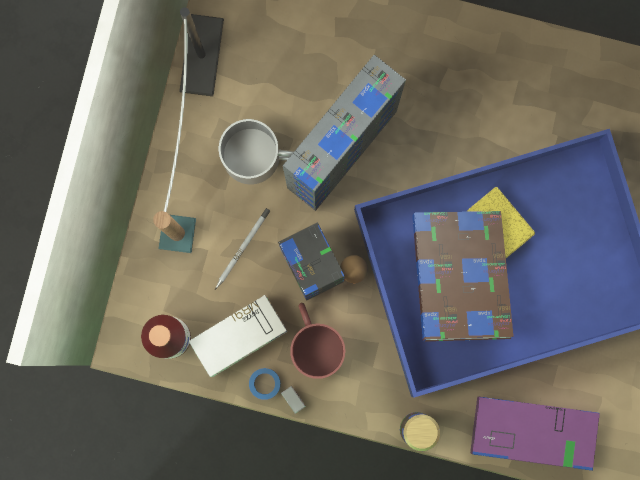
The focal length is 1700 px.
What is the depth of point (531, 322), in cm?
260.6
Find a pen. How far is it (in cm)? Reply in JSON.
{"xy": [243, 247], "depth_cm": 260.9}
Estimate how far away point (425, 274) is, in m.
2.516
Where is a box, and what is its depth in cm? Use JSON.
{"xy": [344, 133], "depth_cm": 232.8}
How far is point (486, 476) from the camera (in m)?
3.448
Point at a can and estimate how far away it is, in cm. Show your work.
Pixel: (419, 431)
Edge pixels: (401, 422), (437, 440)
Size in pixels = sqrt((437 - 401)^2 + (440 - 422)^2) = 40 px
Physical size: about 5.8 cm
Distance = focal length * physical size / size in pixels = 1700 * 5.8 / 40 = 246.5 cm
